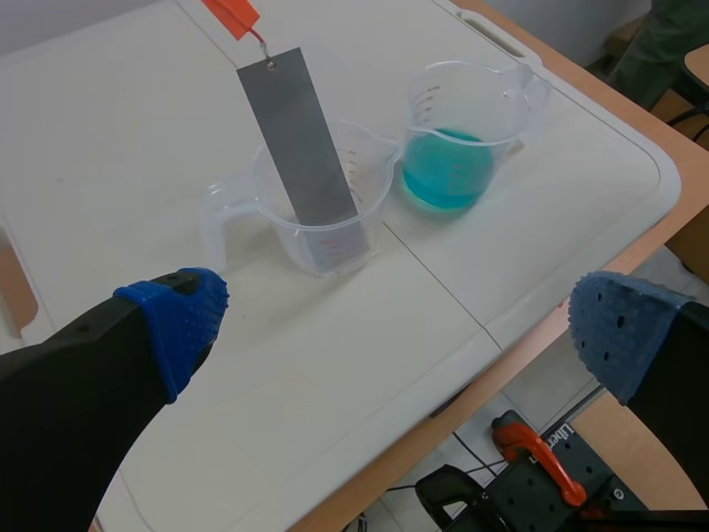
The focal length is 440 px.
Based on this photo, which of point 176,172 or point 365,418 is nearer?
point 365,418

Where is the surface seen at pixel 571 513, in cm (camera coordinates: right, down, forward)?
(22.0, 24.8, 44.7)

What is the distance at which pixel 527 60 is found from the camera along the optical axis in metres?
0.487

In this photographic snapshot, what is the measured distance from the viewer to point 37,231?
361 millimetres

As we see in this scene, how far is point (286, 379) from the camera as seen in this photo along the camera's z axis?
30.7 cm

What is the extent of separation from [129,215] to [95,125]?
123mm

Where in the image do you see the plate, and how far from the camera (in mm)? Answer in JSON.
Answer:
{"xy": [299, 144], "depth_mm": 302}

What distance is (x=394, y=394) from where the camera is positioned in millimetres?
303

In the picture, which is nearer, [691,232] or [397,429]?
[397,429]

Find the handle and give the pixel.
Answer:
[232, 14]

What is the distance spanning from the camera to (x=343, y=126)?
0.312 meters

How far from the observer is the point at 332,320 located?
0.329 m

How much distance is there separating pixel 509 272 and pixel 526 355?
0.233 m

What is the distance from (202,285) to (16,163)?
0.418m

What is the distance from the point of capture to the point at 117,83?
45.1 cm

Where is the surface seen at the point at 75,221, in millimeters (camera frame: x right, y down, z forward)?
(-240, -46, 367)

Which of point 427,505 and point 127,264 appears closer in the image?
point 127,264

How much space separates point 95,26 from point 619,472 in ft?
2.569

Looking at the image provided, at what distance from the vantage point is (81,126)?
42.0cm
